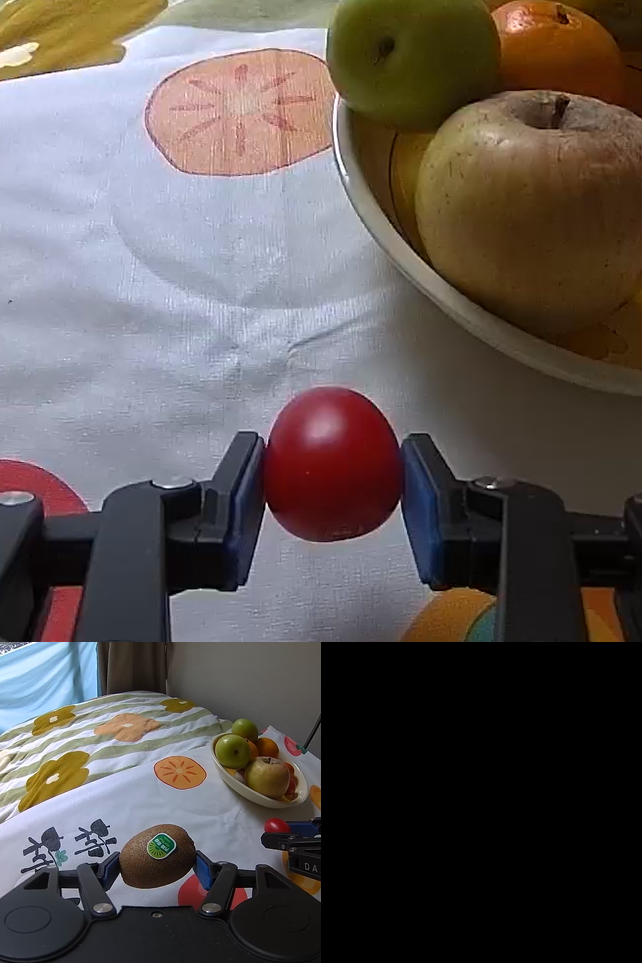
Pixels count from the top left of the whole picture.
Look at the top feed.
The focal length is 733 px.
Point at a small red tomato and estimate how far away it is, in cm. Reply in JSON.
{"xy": [335, 477], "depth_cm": 12.8}
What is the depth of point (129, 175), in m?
0.266
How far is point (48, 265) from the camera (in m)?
0.240
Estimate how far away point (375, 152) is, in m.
0.223
